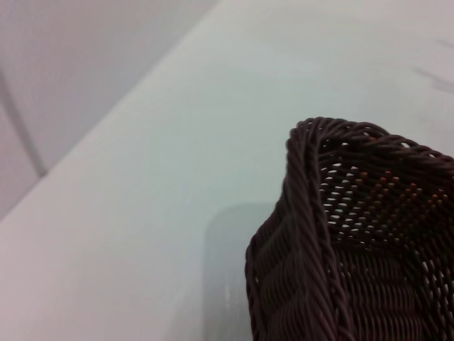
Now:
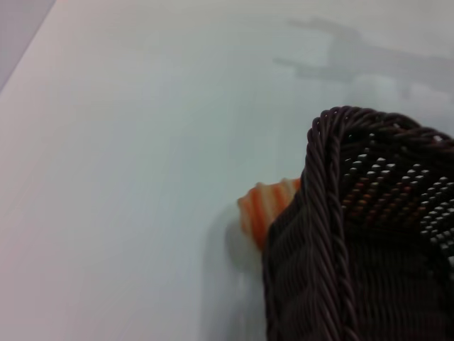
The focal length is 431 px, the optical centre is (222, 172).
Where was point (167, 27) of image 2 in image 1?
[324, 32]
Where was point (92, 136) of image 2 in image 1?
[239, 103]
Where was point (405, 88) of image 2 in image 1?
out of view
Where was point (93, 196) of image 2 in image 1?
[229, 149]
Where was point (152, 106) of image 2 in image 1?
[294, 93]
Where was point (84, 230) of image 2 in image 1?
[215, 172]
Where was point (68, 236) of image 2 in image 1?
[201, 173]
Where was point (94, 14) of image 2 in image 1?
[265, 10]
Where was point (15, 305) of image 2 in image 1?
[151, 210]
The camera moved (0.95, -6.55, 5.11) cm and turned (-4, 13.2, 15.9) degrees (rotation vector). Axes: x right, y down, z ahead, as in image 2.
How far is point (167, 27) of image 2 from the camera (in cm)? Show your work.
Same point in image 1: (324, 32)
Lens distortion: small
With the camera's turn undone = (324, 32) rotated by (4, -13.2, -15.9) degrees = (179, -8)
Shift in y = -8 − 27 = -35 px
Pixels from centre = -8 − 172 = -180 px
Depth = (focal length × move down − pixels from centre × move ahead) ÷ shift = (431 × (-6.55) − (-180) × 5.11) ÷ (-35) = (-2823.05 − (-919.8)) ÷ (-35) = -1903.25 ÷ (-35) = 54.4 cm
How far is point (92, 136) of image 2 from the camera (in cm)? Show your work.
Same point in image 1: (239, 103)
Lens distortion: small
With the camera's turn undone = (239, 103) rotated by (4, -13.2, -15.9) degrees = (115, 82)
Shift in y = 82 − 136 = -54 px
Pixels from centre = 82 − 172 = -90 px
Depth = (focal length × move down − pixels from centre × move ahead) ÷ shift = (431 × (-6.55) − (-90) × 5.11) ÷ (-54) = (-2823.05 − (-459.9)) ÷ (-54) = -2363.15 ÷ (-54) = 43.8 cm
